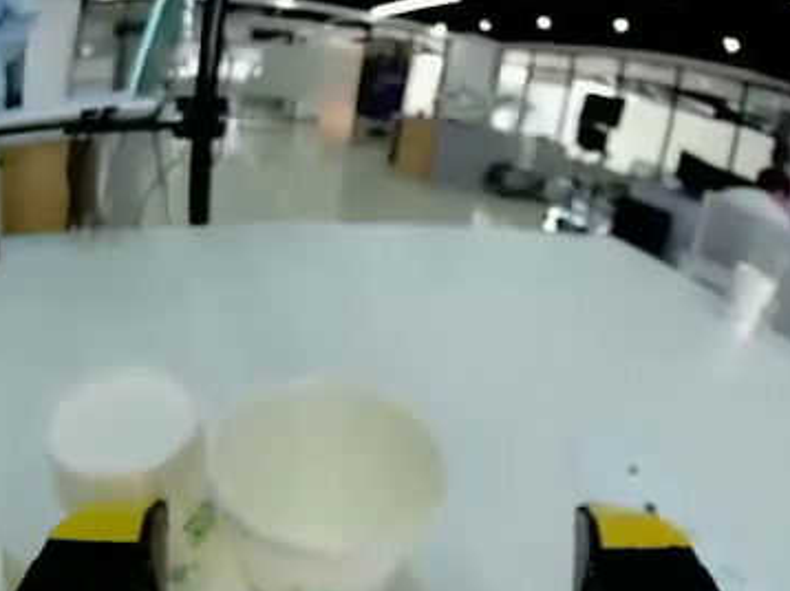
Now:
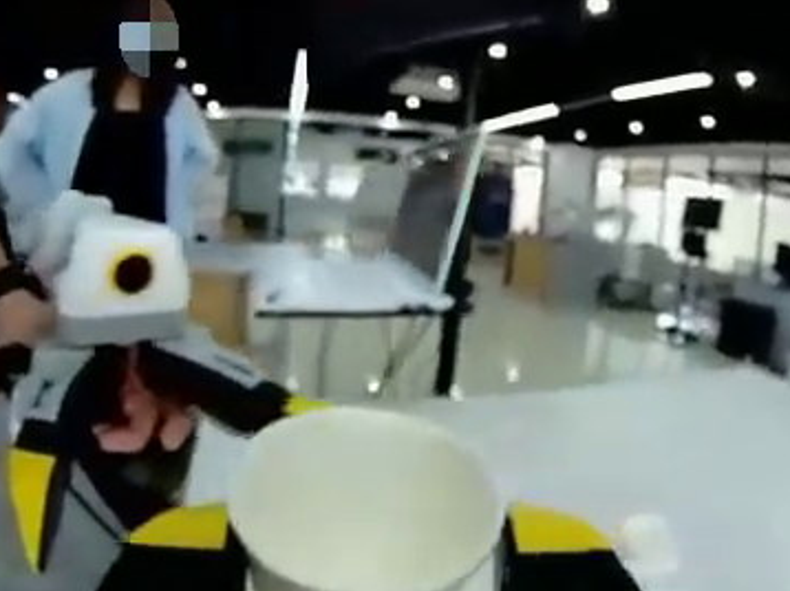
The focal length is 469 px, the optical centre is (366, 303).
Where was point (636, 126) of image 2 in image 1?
[544, 22]
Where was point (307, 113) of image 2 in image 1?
out of view
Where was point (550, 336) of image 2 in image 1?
[430, 218]
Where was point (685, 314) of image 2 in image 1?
[578, 209]
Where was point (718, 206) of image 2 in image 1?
[620, 104]
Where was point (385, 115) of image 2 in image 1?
out of view
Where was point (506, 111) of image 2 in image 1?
out of view
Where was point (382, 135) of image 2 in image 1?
[277, 15]
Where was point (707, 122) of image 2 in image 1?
[620, 26]
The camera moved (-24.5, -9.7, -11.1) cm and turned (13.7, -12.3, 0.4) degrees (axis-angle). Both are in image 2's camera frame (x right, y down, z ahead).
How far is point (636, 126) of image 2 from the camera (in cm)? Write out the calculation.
Match in image 1: (544, 22)
Lens distortion: too large to triangulate
Depth by eye ≈ 465.2 cm
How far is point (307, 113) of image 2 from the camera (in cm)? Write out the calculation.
Match in image 1: out of view, so can't triangulate
Depth by eye ≈ 552.5 cm
